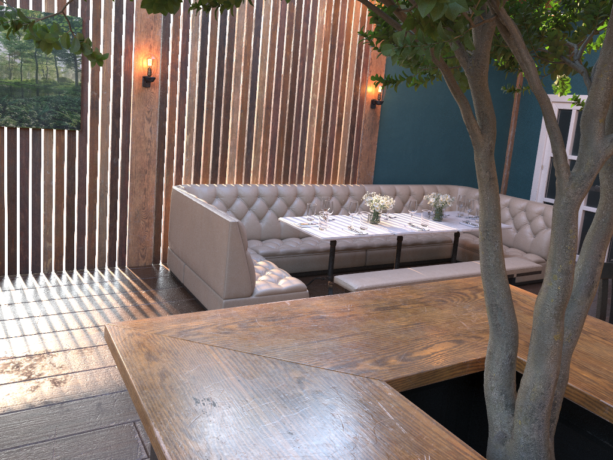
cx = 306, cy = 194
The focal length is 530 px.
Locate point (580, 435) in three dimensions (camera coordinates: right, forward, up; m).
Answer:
(1.00, 1.92, -0.87)

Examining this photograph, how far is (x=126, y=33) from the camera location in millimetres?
4940

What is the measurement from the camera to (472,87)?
135 cm

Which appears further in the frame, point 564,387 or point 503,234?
point 503,234

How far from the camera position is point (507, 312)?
53.9 inches

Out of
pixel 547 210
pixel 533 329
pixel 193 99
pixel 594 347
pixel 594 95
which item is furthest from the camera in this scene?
pixel 547 210

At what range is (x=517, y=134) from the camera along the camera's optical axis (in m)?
7.89

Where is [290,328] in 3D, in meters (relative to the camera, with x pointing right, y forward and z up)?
(-0.05, 1.77, -0.45)

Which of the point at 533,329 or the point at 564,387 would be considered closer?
the point at 533,329

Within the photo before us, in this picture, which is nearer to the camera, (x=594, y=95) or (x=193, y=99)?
(x=594, y=95)

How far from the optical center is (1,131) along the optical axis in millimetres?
4577

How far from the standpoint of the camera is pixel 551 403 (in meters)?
1.29

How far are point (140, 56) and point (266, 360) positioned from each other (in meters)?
4.20

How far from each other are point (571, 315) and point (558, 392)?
204mm

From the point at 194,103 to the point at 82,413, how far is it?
3289 millimetres

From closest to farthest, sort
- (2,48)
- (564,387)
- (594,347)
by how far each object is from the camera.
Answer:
(564,387)
(594,347)
(2,48)

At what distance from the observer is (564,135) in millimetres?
7312

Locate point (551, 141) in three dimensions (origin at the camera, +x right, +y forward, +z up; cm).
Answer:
(51, 111, 11)

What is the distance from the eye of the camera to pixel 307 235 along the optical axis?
5.97 meters

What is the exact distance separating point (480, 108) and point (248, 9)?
460cm

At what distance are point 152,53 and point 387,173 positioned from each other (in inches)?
129

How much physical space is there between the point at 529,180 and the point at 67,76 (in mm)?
6224

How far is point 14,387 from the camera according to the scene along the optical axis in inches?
120
